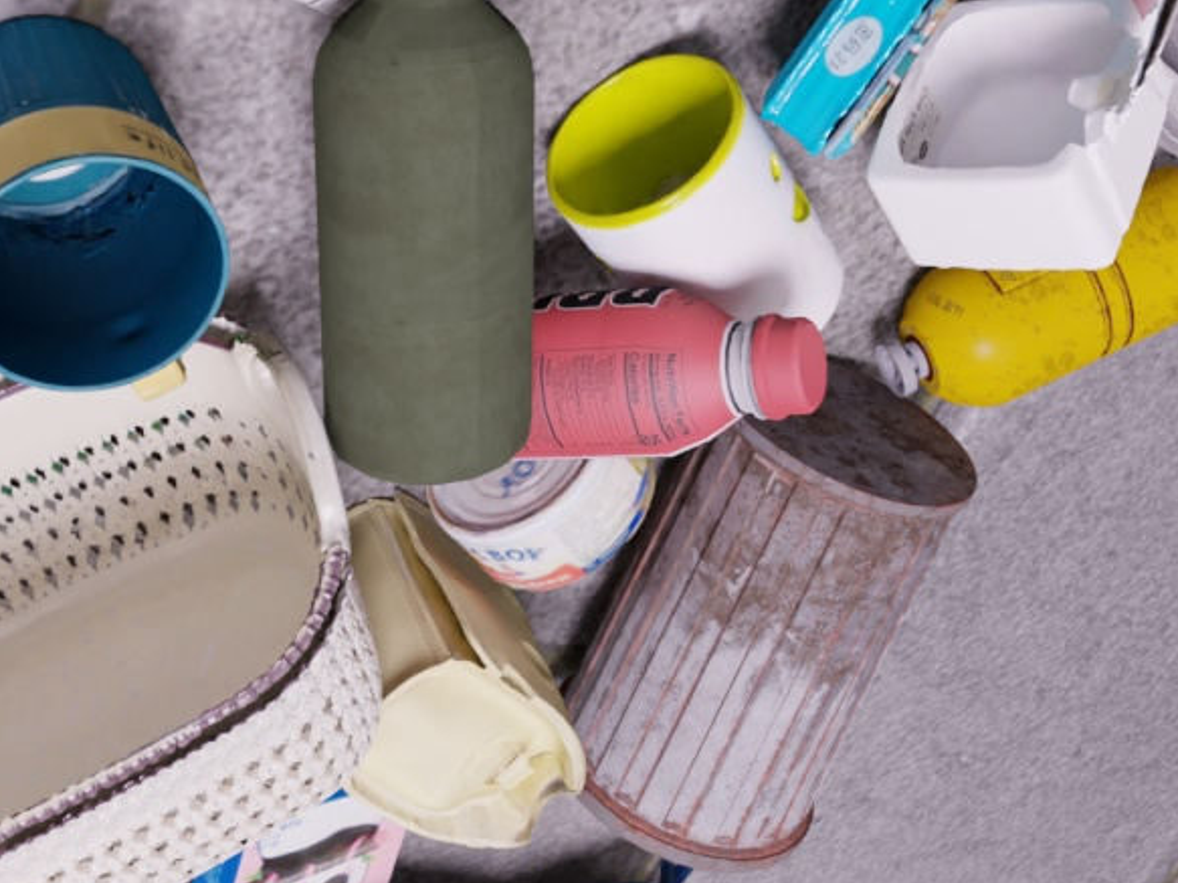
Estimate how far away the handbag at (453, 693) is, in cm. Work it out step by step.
Endpoints: (422, 503), (426, 837)
True size ≈ 13.7 cm
Size in pixels = √((426 − 422)² + (837 − 503)²) = 334 px
Focal length ≈ 1850 px
Distance from the camera = focal length × true size / size in pixels = 1850 × 13.7 / 334 = 75.9 cm
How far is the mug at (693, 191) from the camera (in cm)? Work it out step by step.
Endpoints: (653, 55), (825, 328)
True size ≈ 12.6 cm
Size in pixels = √((825 − 653)² + (328 − 55)²) = 323 px
Distance from the camera = focal length × true size / size in pixels = 1850 × 12.6 / 323 = 72.2 cm
